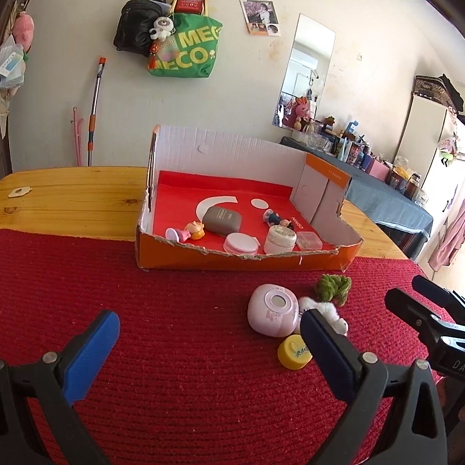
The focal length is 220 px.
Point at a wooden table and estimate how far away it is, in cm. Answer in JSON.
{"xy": [65, 200], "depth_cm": 29.5}
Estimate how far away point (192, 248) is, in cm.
18.3
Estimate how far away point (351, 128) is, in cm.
113.1
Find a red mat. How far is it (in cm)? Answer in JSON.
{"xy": [172, 375], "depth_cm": 13.6}
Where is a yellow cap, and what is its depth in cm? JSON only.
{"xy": [294, 352], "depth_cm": 15.3}
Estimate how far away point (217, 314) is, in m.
0.186
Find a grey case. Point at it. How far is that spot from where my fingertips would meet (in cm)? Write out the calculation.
Where the fingertips would meet: at (209, 305), depth ≈ 13.1 cm
Grey case: at (221, 220), depth ≈ 26.9 cm
Ahead = object depth - fingertip depth = 26.9 - 13.1 = 13.8 cm
Right of the fingertips ≈ 1.5 cm
Down from the fingertips ≈ -6.9 cm
Distance = √(ahead² + right² + down²) = √(13.8² + 1.5² + (-6.9)²) = 15.5 cm
